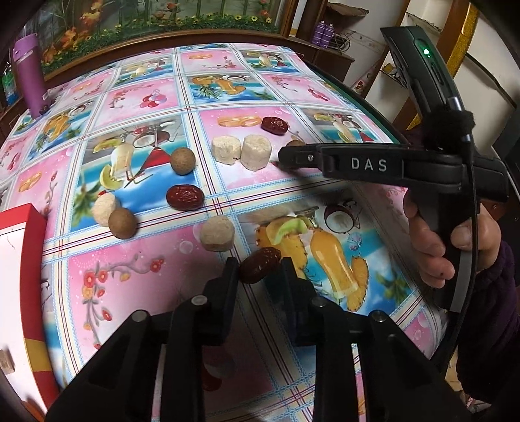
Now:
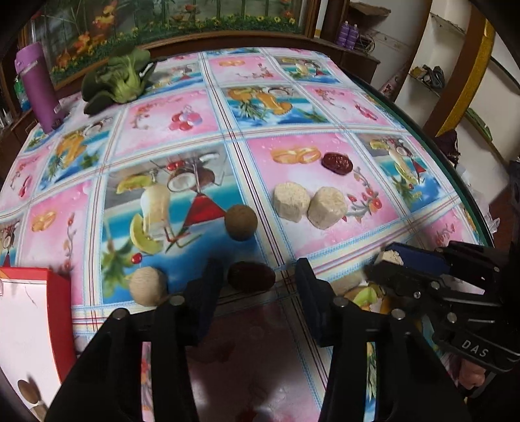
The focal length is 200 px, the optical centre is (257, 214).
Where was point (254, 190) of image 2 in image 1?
[199, 143]
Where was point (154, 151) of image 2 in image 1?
[126, 122]
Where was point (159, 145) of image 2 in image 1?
[130, 118]
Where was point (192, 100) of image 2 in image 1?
[161, 86]
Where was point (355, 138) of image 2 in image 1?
[299, 111]
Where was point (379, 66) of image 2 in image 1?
[353, 64]
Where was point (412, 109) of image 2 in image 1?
[383, 104]
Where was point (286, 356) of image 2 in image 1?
[212, 270]
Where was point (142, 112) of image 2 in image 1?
[119, 96]
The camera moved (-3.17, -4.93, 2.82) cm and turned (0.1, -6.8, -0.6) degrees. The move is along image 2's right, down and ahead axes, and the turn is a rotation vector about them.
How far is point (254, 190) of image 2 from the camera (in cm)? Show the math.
Match in image 1: (199, 143)
Lens distortion: too large to triangulate
Depth ≈ 15.8 cm
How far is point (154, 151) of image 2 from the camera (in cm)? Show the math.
Match in image 1: (126, 122)
Lens distortion: too large to triangulate
Depth ≈ 17.4 cm
